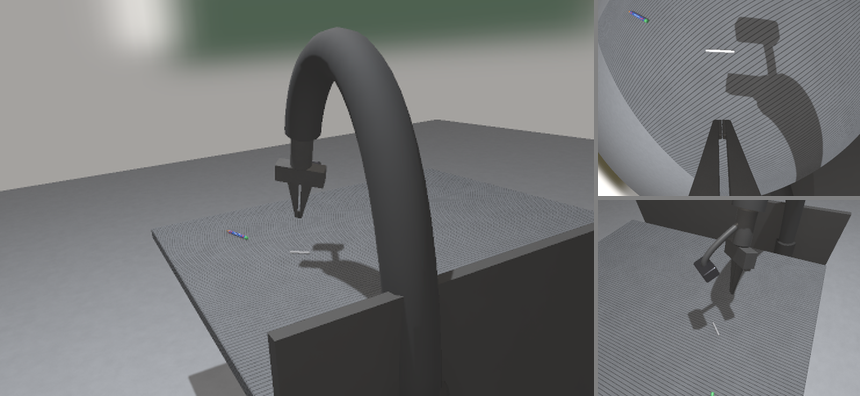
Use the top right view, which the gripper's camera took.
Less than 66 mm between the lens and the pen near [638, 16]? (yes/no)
No
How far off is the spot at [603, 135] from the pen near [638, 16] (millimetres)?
2774 mm
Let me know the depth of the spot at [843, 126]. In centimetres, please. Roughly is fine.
21 cm
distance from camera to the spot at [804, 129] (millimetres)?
221 mm
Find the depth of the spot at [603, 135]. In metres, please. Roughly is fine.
1.35 m
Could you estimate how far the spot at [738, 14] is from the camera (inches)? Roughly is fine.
7 in
